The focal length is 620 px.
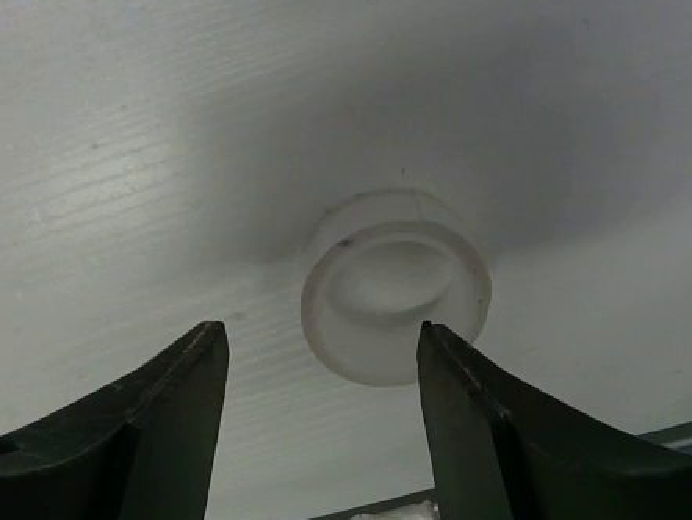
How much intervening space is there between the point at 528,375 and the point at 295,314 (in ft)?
0.252

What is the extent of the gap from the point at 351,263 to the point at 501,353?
6.0cm

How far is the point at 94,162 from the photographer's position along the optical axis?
151mm

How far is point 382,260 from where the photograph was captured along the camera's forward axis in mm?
171

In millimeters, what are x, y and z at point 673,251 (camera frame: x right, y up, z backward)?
(92, 2, -177)

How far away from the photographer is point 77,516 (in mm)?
63

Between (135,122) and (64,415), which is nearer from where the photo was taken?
(64,415)

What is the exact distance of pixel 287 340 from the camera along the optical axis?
183 millimetres

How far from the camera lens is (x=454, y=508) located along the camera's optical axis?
0.113 m

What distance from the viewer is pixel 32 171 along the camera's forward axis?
0.495 feet

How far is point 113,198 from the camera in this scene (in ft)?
0.513

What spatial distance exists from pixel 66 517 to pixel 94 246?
0.372ft

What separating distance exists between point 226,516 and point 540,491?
180 mm

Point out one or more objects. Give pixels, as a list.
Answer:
- white tape ring (396, 284)

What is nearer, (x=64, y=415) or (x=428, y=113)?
(x=64, y=415)

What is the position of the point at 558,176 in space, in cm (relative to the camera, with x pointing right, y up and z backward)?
(5.5, 2.2, -16.2)

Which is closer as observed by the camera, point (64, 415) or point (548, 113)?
point (64, 415)

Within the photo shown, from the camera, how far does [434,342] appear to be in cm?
13.2
